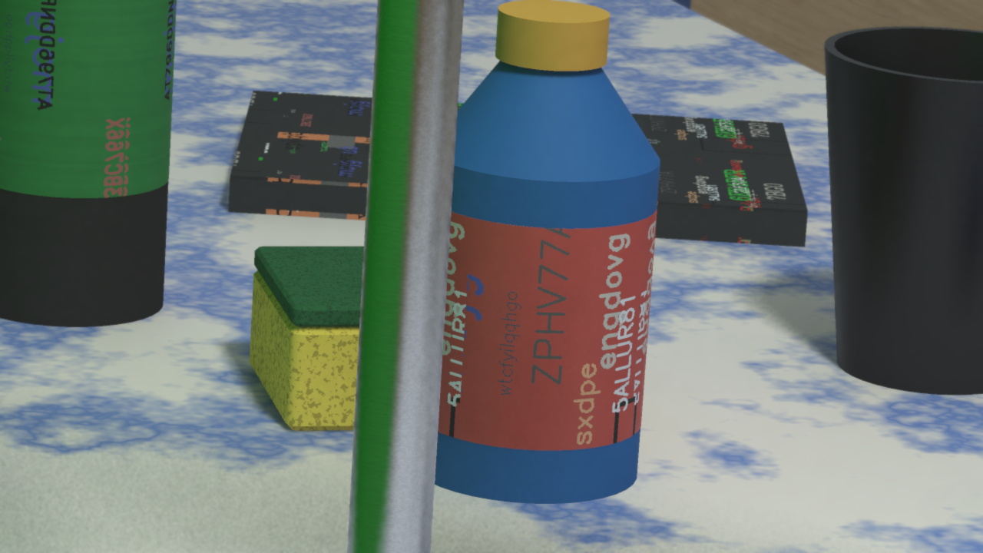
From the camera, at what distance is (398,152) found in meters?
0.870

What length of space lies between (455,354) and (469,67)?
1.776ft

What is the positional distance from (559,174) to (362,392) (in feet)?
0.738

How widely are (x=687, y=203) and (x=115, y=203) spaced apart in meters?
0.234

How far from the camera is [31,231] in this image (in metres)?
1.254

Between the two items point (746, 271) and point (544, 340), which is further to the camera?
point (746, 271)

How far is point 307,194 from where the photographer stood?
1406 mm

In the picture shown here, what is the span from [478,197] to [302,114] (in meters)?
0.399

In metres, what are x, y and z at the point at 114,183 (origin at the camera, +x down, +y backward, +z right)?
(-0.028, -1.254, -0.112)

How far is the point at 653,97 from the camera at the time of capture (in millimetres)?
1620

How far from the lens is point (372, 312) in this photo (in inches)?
34.69

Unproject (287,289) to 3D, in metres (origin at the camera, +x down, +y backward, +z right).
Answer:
(0.004, -1.179, -0.057)

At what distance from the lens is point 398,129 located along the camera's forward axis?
0.869 metres

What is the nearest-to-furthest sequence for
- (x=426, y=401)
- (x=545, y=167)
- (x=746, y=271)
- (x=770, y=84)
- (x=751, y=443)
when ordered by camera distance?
1. (x=426, y=401)
2. (x=545, y=167)
3. (x=751, y=443)
4. (x=746, y=271)
5. (x=770, y=84)

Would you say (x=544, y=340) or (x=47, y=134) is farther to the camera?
(x=47, y=134)

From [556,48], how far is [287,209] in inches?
12.34

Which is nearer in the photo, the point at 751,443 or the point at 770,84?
the point at 751,443

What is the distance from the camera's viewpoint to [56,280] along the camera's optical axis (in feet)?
4.124

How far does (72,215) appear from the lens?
4.107 ft

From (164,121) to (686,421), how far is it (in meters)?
0.188

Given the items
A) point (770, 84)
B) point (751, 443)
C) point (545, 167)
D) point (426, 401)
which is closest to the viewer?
point (426, 401)

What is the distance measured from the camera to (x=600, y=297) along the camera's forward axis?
111.3cm

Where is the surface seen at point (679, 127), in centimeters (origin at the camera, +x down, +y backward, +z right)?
(-5.4, -151.6, 6.8)
